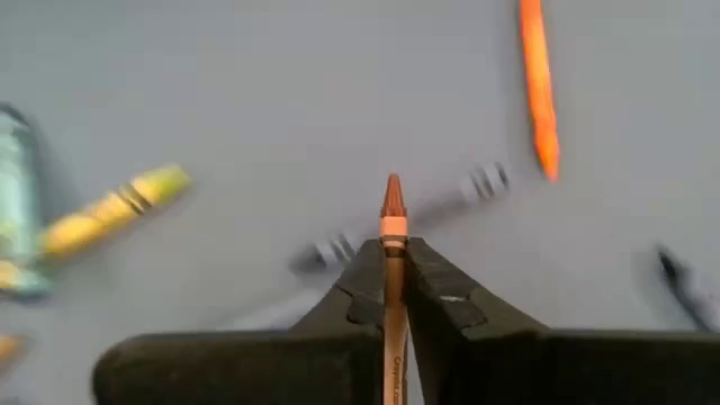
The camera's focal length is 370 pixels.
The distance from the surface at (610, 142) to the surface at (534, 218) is 50 millimeters.
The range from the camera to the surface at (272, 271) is 142 millimeters.
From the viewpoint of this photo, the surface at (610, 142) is 156 millimeters away.
